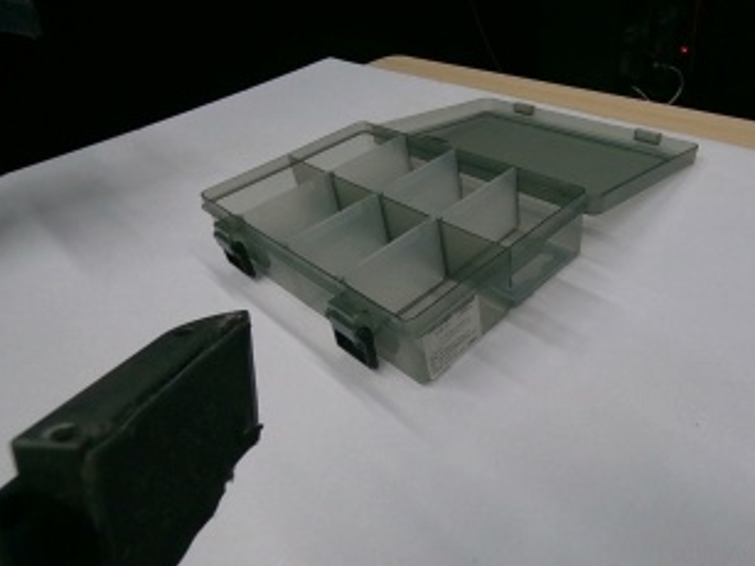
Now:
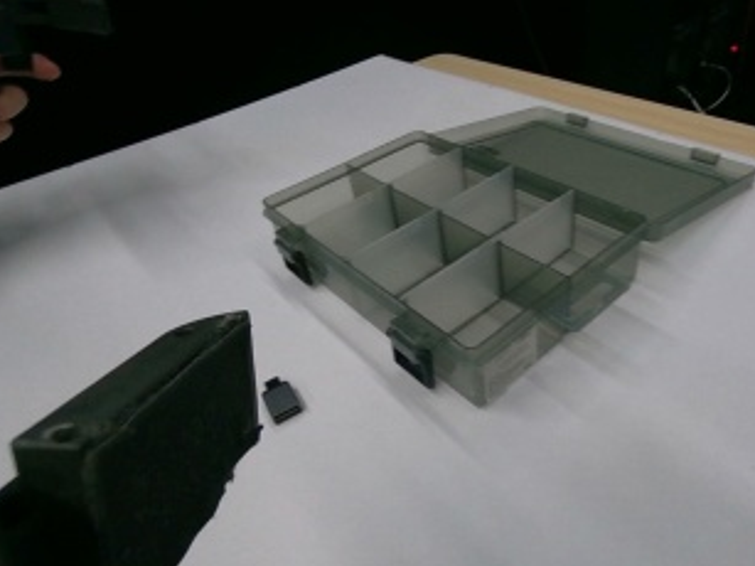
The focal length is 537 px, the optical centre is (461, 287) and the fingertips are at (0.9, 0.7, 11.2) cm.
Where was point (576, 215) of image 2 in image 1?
[520, 194]
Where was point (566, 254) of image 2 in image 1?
[512, 234]
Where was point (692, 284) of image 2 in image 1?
[637, 255]
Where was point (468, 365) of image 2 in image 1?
[408, 339]
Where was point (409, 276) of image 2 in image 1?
[349, 258]
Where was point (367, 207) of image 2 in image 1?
[309, 195]
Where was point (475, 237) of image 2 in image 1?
[417, 217]
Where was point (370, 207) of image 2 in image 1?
[311, 195]
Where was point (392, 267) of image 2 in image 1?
[332, 249]
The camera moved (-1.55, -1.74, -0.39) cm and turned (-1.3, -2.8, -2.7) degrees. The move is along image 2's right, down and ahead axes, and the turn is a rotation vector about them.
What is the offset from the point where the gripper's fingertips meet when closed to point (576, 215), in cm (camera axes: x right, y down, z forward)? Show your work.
Match in image 1: (520, 194)
Lens distortion: small
Without the rotation = (520, 194) rotated by (1.3, 2.8, 2.7) degrees = (552, 184)
Shift in y = 184 - 215 = -31 px
Pixels from centre = 184 - 287 = -103 px
Depth = (focal length * move down - pixels from centre * move ahead) / shift = (537 * (-1.74) - (-103) * (-0.39)) / (-31) = (-934.38 - 40.17) / (-31) = -974.55 / (-31) = 31.4 cm
Right of the camera = (x - centre x) * depth / focal length = (576 - 461) * 31.4 / 537 = 6.7 cm
Down from the camera = (y - centre y) * depth / focal length = (215 - 287) * 31.4 / 537 = -4.2 cm
Offset = (right, down, depth) - fingertips = (6.7, -4.2, 31.4) - (0.9, 0.7, 11.2) = (5.8, -4.9, 20.2) cm
Between the fingers? no
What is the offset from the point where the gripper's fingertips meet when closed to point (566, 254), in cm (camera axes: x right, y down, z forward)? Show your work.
Match in image 1: (512, 234)
Lens distortion: small
Without the rotation = (512, 234) rotated by (1.3, 2.8, 2.7) degrees = (542, 224)
Shift in y = 224 - 254 = -30 px
Pixels from centre = 224 - 287 = -63 px
Depth = (focal length * move down - pixels from centre * move ahead) / shift = (537 * (-1.74) - (-63) * (-0.39)) / (-30) = (-934.38 - 24.57) / (-30) = -958.95 / (-30) = 32.0 cm
Right of the camera = (x - centre x) * depth / focal length = (566 - 461) * 32.0 / 537 = 6.3 cm
Down from the camera = (y - centre y) * depth / focal length = (254 - 287) * 32.0 / 537 = -2.0 cm
Offset = (right, down, depth) - fingertips = (6.3, -2.0, 32.0) - (0.9, 0.7, 11.2) = (5.4, -2.7, 20.8) cm
Between the fingers? no
